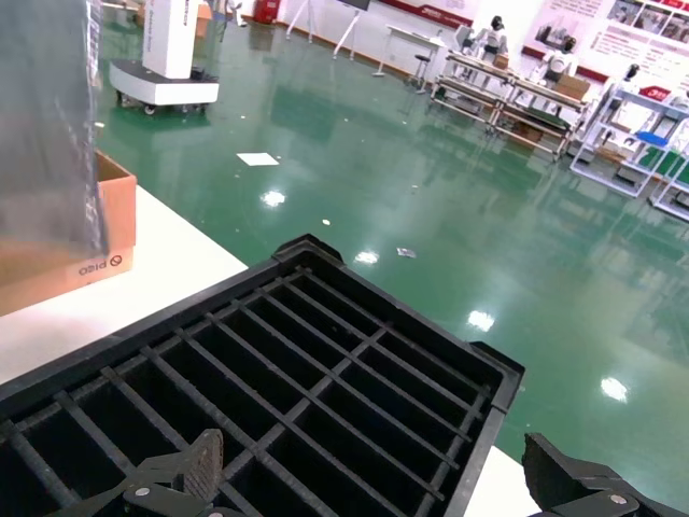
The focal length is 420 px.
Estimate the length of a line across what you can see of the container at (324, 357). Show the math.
True size ≈ 47.8 cm
Edge pixels: (23, 375), (522, 375)
Size in pixels = 522 − 23 = 499 px
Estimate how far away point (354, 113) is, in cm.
457.6
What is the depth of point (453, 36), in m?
6.014
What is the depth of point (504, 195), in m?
3.850
